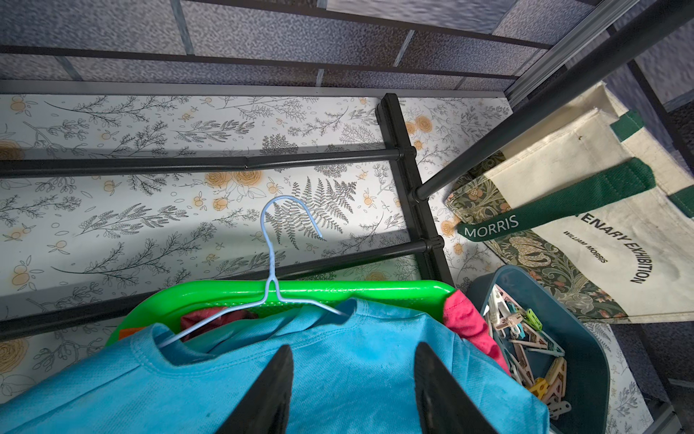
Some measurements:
1. Say the blue t-shirt seen at column 225, row 391 is blown leftward. Does it drift toward the edge or the middle of the image?
the edge
2. Is there more horizontal room between the blue t-shirt seen at column 225, row 391 and the right edge of the photo than between it and the left edge?
yes
